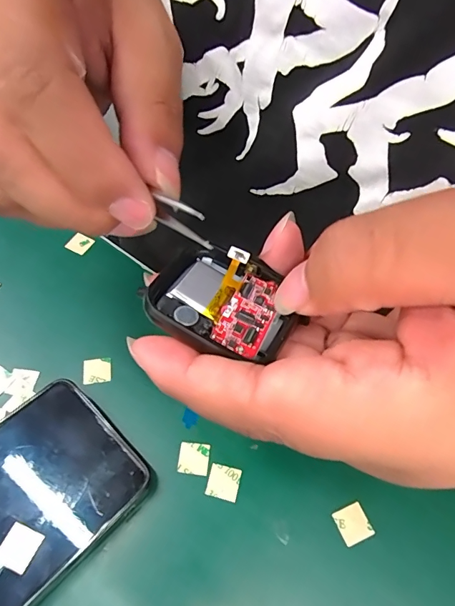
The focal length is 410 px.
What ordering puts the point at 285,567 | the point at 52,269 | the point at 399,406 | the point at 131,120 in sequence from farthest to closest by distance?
the point at 52,269
the point at 285,567
the point at 131,120
the point at 399,406

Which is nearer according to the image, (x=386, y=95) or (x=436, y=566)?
(x=386, y=95)

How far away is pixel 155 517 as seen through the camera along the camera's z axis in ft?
0.651

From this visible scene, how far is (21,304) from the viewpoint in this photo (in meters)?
0.268

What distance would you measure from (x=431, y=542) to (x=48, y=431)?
194mm

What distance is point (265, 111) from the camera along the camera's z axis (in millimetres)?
197

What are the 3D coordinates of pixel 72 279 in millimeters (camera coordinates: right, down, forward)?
(-106, -16, 283)

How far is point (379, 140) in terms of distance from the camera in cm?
17.1

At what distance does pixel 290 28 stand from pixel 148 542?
232 millimetres

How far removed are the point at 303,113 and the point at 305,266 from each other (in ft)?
0.311

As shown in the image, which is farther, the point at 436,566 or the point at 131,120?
the point at 436,566

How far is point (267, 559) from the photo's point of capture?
0.192 meters

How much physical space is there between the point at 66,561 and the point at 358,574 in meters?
0.131

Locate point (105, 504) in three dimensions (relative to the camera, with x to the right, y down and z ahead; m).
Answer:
(-0.057, 0.094, 0.192)

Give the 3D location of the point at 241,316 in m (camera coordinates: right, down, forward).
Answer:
(0.004, 0.004, 0.126)

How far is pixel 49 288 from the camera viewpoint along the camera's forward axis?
0.911ft

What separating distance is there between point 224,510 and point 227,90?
8.11 inches

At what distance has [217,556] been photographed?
19.2cm

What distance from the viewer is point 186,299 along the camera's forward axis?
128mm

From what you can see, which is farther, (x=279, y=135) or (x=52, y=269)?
(x=52, y=269)

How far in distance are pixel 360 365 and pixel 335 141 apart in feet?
0.391

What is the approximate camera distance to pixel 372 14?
146 millimetres

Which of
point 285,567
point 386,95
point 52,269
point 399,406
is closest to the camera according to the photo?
point 399,406
